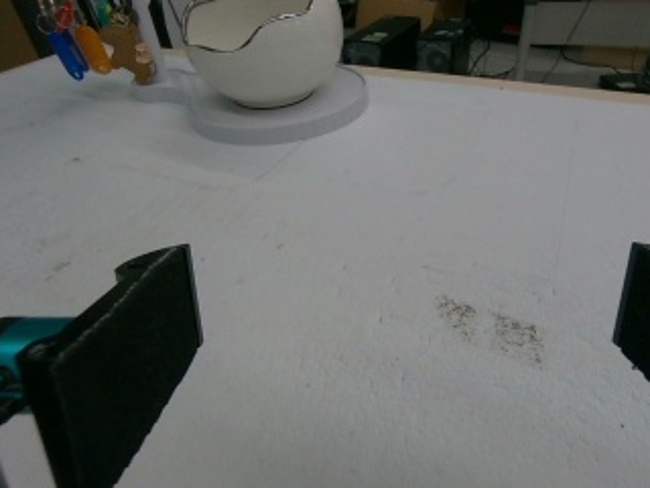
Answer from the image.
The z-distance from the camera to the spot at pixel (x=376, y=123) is 37.6 centimetres.
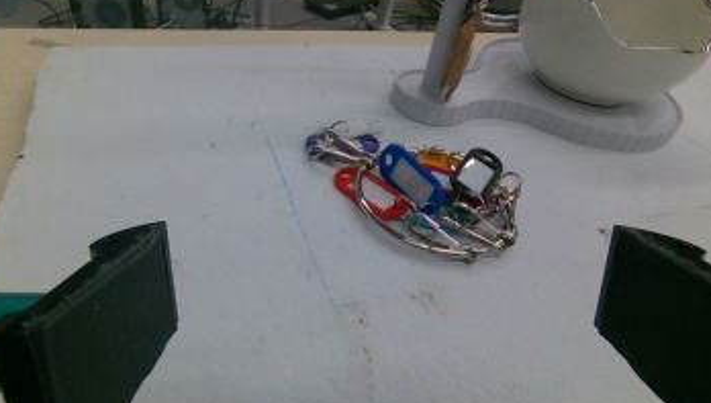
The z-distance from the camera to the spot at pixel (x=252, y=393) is 15.6 centimetres.
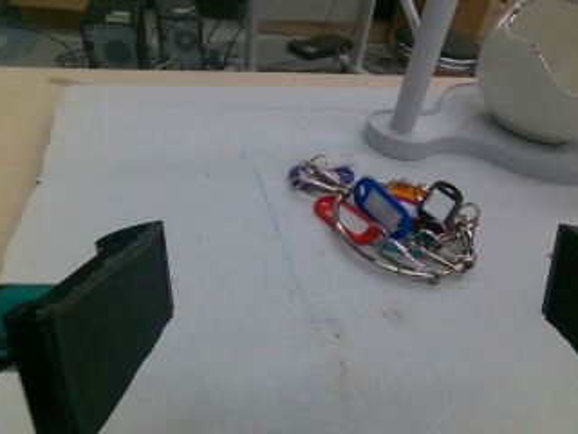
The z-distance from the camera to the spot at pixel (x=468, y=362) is 18.0 centimetres.
